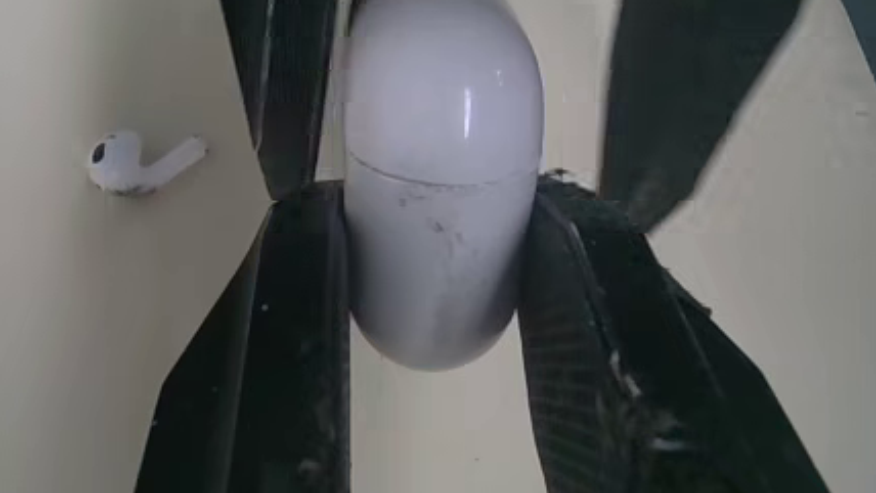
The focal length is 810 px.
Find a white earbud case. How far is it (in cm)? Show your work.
Location: (443, 158)
Endpoints: (344, 152), (541, 152)
Apparent size = 541 - 344 = 197 px
True size: about 2.0 cm
Depth = focal length * true size / apparent size = 810 * 2.0 / 197 = 8.2 cm
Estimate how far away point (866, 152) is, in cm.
24.4
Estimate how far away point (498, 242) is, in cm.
7.9
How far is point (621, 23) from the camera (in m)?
0.109
